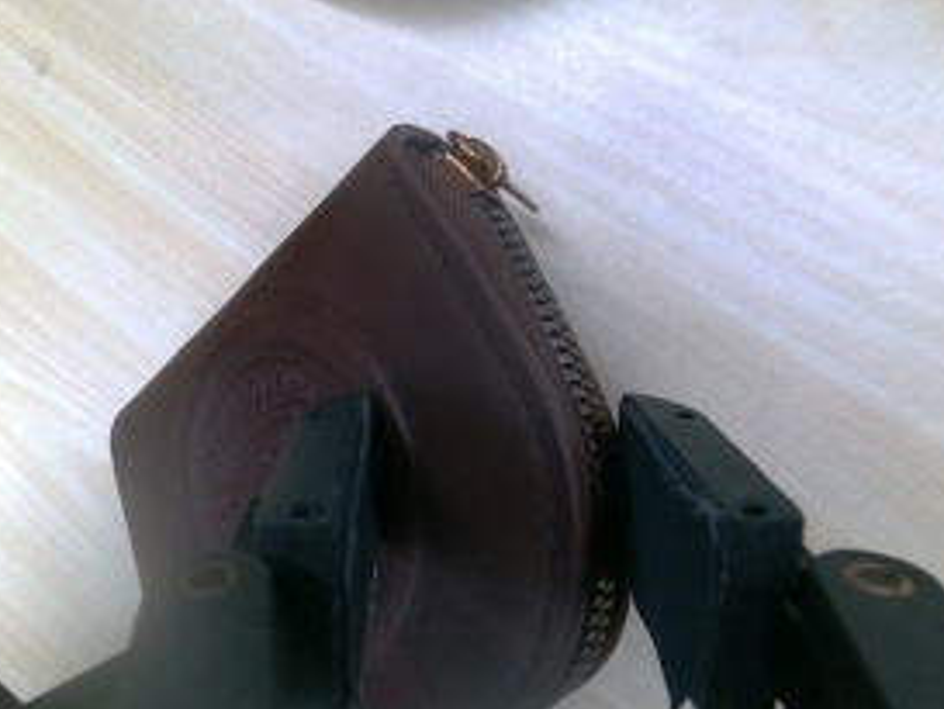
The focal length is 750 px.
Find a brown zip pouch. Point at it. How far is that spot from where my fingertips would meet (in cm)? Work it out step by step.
Where the fingertips would meet: pixel (487, 454), depth ≈ 11.2 cm
Brown zip pouch: pixel (395, 309), depth ≈ 10.9 cm
Forward = object depth - fingertip depth = 10.9 - 11.2 = -0.3 cm
Right of the fingertips ≈ -1.3 cm
Down from the fingertips ≈ -2.1 cm
Total distance = sqrt(forward^2 + right^2 + down^2) = sqrt((-0.3)^2 + (-1.3)^2 + (-2.1)^2) = 2.5 cm
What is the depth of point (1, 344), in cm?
19.3
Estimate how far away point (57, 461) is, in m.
0.194
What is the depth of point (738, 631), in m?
0.074
